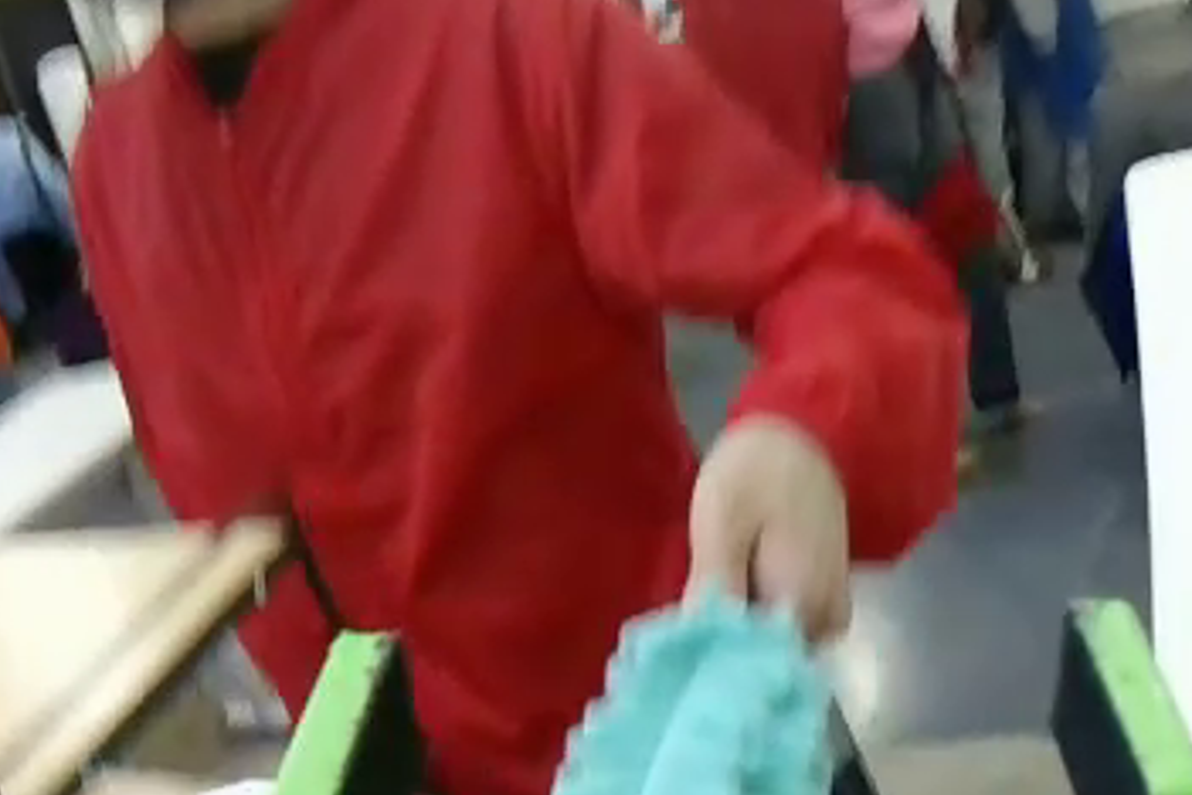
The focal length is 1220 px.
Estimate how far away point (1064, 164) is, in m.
3.269
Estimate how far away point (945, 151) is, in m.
2.430
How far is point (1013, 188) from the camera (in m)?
3.304
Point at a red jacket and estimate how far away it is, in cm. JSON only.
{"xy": [388, 287], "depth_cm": 71.5}
